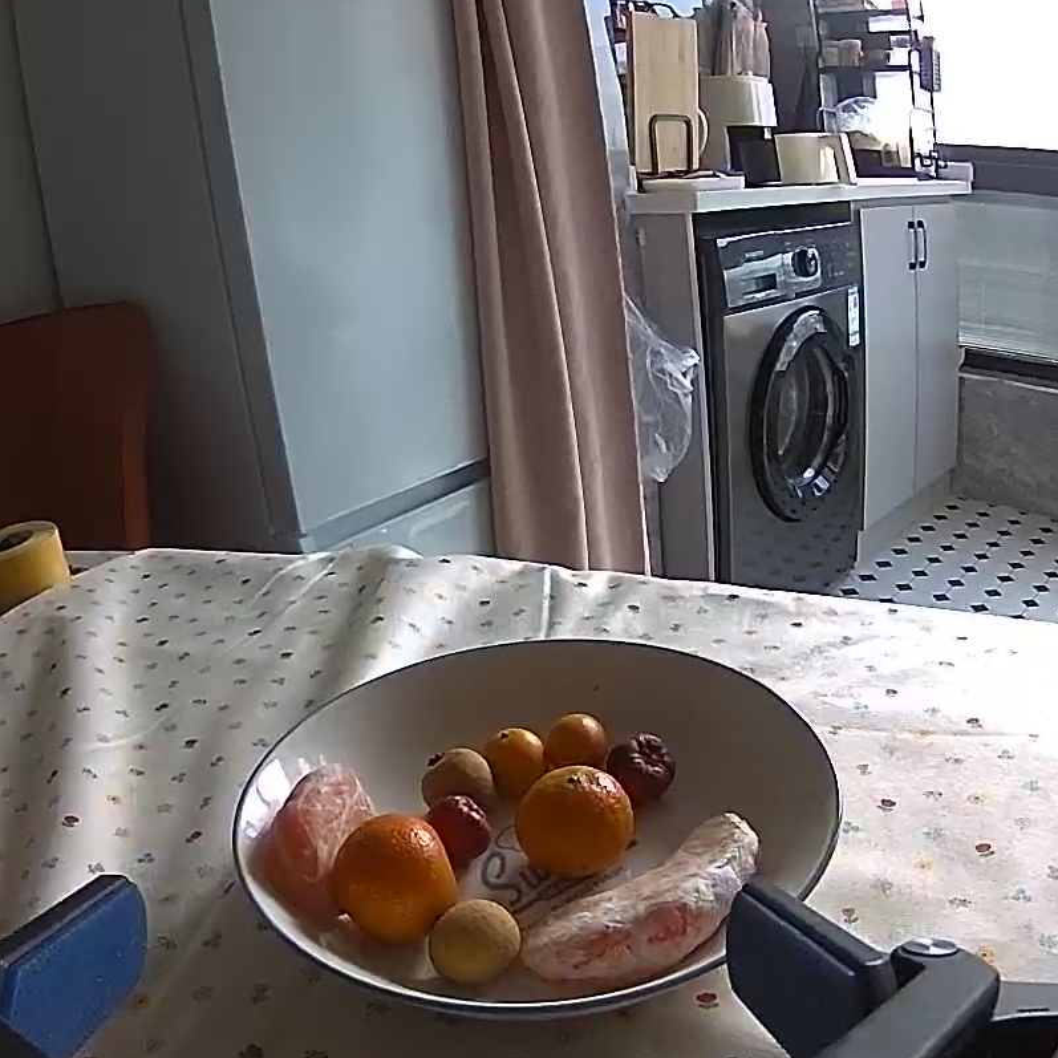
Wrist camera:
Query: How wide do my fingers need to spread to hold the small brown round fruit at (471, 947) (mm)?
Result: 28
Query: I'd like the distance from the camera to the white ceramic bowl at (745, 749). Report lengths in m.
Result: 0.353
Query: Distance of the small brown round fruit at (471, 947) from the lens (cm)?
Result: 28.7
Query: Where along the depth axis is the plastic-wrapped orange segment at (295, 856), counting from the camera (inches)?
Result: 12.4
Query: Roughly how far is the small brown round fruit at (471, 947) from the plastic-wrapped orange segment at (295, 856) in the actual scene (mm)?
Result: 66
